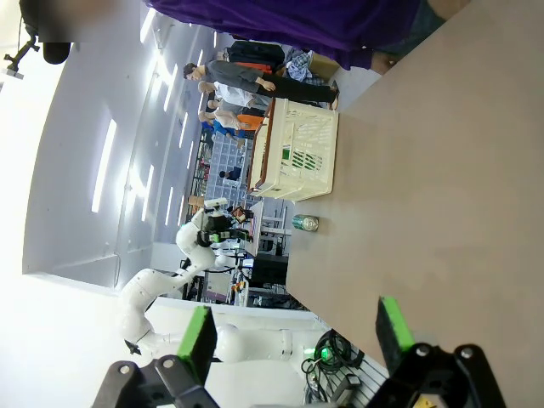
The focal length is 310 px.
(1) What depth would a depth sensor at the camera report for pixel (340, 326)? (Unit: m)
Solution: 0.684 meters
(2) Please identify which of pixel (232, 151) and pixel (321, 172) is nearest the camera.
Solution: pixel (321, 172)
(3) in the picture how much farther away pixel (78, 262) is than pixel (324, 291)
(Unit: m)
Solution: 1.830 meters
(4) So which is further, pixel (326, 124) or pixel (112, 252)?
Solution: pixel (112, 252)
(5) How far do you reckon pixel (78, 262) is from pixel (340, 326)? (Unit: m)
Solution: 2.837 meters
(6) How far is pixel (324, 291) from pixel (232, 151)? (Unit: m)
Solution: 5.263 meters
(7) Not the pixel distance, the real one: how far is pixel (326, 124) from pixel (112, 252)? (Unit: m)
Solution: 3.377 meters
